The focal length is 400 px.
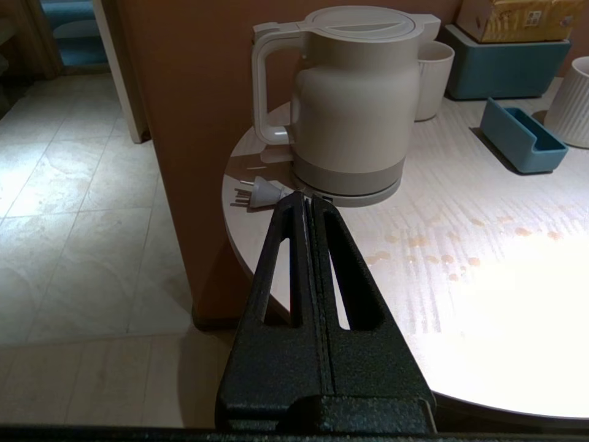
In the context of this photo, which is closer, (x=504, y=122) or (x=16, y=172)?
(x=504, y=122)

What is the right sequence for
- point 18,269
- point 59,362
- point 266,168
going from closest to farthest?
point 266,168 → point 59,362 → point 18,269

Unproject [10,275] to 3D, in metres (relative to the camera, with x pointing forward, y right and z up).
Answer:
(1.323, -0.981, -0.188)

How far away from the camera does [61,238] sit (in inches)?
57.13

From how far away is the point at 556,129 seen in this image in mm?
602

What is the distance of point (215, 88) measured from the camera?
72.7 cm

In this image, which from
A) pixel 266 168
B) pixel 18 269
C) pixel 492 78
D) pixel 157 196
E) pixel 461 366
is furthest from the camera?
pixel 157 196

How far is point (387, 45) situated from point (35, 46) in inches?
106.83

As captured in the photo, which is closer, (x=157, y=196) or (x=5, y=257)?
(x=5, y=257)

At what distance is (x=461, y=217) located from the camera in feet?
1.566

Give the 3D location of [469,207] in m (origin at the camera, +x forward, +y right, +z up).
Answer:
(0.491, 0.209, 0.016)

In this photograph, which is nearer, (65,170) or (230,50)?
(230,50)

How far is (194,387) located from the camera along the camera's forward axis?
1074mm

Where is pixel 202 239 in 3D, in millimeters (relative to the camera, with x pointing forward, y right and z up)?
(975, -226, -45)

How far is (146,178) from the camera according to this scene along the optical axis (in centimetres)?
172.5

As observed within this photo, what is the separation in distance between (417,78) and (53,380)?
1.182m

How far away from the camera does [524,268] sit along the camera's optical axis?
0.420 m

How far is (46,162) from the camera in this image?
5.931 ft

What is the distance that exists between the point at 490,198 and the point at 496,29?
0.293m

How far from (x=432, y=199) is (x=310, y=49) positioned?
0.761 ft

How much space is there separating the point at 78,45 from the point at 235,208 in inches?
114.33

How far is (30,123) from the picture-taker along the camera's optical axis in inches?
81.22

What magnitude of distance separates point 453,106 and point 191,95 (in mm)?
458
